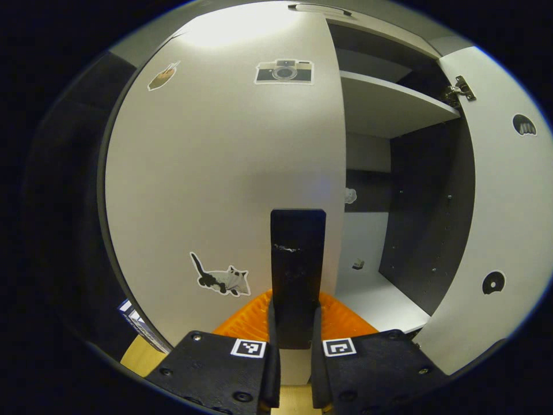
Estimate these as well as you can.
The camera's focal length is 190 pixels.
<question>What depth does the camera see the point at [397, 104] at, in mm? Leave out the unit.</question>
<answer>205</answer>
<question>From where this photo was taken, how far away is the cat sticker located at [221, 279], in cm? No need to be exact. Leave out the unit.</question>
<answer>14</answer>
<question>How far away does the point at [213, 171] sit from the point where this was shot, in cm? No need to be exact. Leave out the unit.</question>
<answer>13</answer>
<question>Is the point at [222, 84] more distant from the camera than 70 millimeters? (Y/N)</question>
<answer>Y</answer>
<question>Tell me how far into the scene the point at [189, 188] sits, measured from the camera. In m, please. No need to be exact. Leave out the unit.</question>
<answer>0.13</answer>
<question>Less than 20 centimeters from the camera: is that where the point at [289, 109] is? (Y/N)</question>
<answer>Y</answer>
